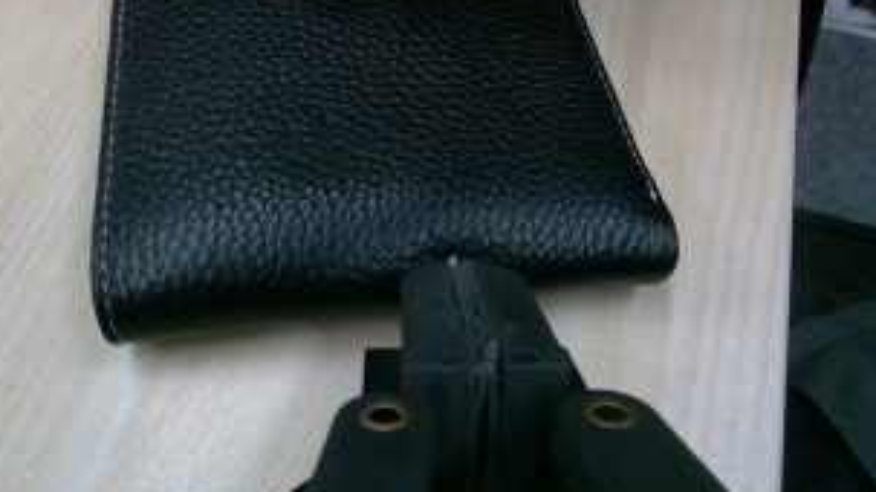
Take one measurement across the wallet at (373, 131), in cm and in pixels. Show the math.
True span ≈ 8.8 cm
Opposite edges: (105, 131), (628, 131)
Span in the image = 628 − 105 = 523 px
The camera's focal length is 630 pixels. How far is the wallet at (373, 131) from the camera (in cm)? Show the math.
Depth = focal length × true span / span in the image = 630 × 8.8 / 523 = 10.6 cm
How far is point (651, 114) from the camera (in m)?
0.143
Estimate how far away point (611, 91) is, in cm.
11.5
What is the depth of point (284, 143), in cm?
10.2
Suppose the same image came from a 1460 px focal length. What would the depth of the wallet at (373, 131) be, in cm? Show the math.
Depth = focal length × true span / span in the image = 1460 × 8.8 / 523 = 24.6 cm
